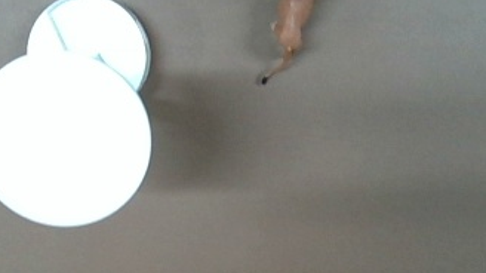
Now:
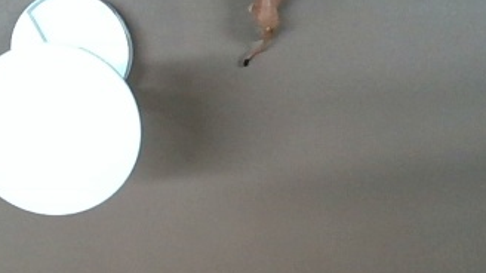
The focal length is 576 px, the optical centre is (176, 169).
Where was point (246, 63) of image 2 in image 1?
[265, 81]
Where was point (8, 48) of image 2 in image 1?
[24, 50]
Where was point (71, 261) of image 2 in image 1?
[72, 266]
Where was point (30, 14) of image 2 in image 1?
[50, 14]
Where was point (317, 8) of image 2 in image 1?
[341, 30]
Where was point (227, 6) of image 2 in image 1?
[249, 22]
